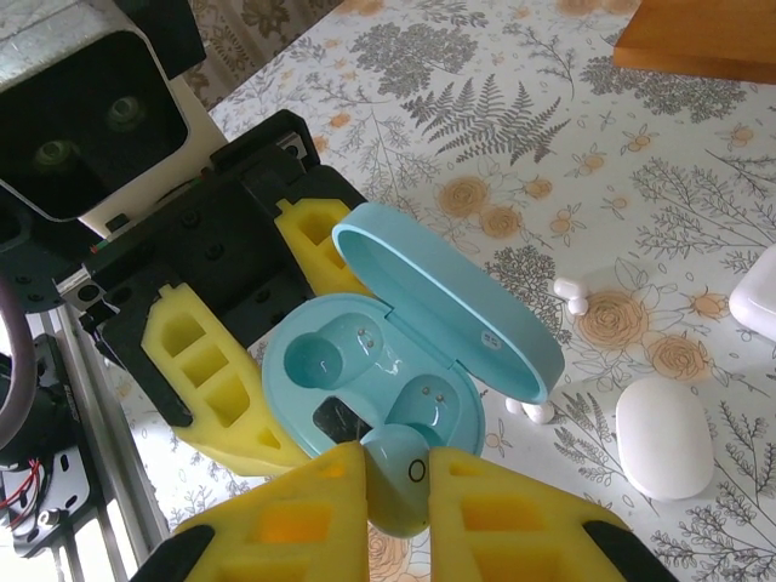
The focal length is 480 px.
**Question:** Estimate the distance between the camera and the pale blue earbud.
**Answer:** approximately 0.086 m

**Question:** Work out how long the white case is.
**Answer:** approximately 0.058 m

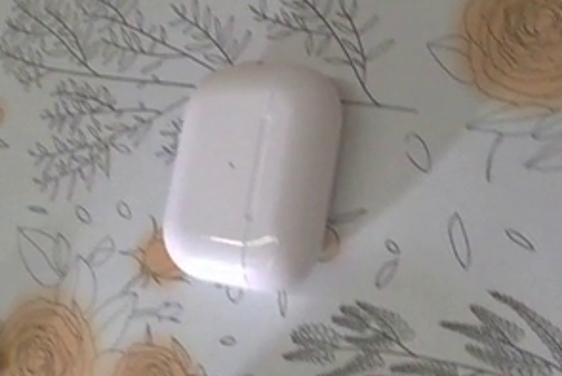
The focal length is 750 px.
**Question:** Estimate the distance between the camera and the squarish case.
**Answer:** approximately 0.188 m

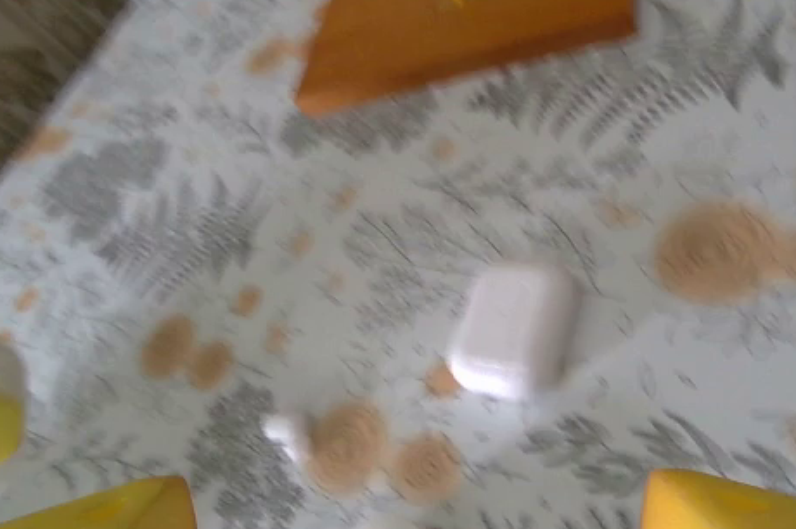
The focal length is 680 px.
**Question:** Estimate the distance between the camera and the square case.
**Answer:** approximately 0.263 m

